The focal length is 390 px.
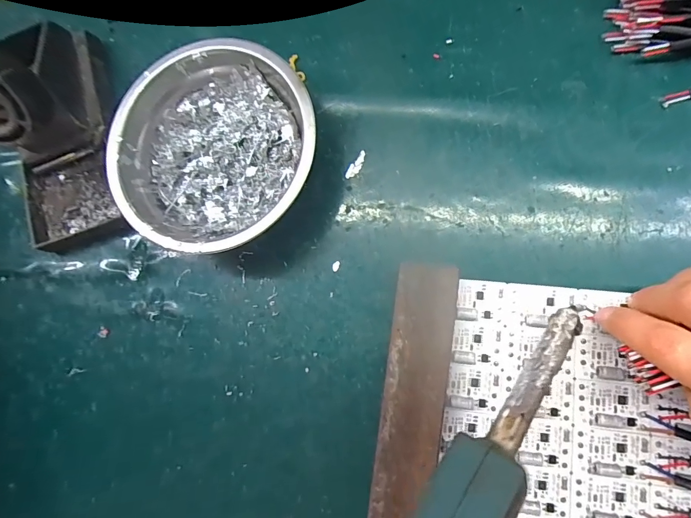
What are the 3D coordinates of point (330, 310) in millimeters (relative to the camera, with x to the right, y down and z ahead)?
(-9, 33, 247)

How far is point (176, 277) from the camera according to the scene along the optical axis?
27.3cm

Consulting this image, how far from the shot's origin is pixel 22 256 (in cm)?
29.6

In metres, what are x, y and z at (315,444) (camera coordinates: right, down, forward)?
(-0.018, 0.114, 0.241)

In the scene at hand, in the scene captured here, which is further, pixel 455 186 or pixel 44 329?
pixel 44 329

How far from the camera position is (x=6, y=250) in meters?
0.30

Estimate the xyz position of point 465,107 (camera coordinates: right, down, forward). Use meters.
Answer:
(0.078, -0.097, 0.243)

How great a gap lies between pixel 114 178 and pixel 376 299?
0.17 metres

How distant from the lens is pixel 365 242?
0.813 feet

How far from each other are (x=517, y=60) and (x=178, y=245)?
0.24 meters

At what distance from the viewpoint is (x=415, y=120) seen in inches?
9.79

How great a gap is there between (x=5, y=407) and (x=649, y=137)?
0.47 meters

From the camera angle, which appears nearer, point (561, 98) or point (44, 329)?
point (561, 98)

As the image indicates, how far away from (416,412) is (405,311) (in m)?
0.06

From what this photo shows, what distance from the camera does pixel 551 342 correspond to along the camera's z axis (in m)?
0.17

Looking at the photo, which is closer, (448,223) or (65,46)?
(448,223)

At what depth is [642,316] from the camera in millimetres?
175

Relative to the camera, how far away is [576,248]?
22.0 cm

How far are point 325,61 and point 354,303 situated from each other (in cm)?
16.6

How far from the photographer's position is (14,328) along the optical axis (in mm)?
298

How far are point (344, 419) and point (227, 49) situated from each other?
0.772 ft
